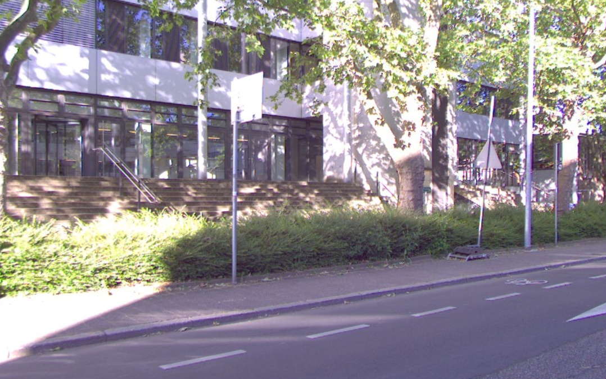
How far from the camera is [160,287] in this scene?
8990 mm

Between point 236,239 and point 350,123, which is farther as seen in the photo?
point 350,123

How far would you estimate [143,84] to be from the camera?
74.0ft

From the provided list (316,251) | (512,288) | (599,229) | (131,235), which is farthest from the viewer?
(599,229)

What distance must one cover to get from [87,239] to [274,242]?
361 cm

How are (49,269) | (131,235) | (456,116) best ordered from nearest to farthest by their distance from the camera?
(49,269) < (131,235) < (456,116)

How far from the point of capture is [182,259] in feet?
31.2

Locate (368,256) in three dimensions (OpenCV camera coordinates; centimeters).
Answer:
(146, 143, 1256)

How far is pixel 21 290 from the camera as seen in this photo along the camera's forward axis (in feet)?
25.3

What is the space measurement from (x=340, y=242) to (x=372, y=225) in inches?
45.9

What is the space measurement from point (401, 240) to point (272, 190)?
8.23 m

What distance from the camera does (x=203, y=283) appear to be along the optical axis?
950 centimetres

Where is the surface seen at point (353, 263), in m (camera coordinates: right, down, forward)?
(1.08, 1.53, 12.02)

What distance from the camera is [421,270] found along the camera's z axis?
11.8 meters

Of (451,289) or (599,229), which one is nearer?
(451,289)

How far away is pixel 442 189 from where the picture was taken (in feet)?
91.2

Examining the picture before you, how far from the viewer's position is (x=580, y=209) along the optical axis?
23095mm

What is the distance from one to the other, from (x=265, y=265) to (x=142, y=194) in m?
7.44

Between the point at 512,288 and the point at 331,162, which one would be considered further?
the point at 331,162

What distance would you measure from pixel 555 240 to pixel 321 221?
9.86 meters

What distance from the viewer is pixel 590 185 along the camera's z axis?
5674 centimetres

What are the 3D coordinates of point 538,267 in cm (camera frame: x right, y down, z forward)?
(545, 176, 1318)

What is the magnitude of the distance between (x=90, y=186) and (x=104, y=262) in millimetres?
8631
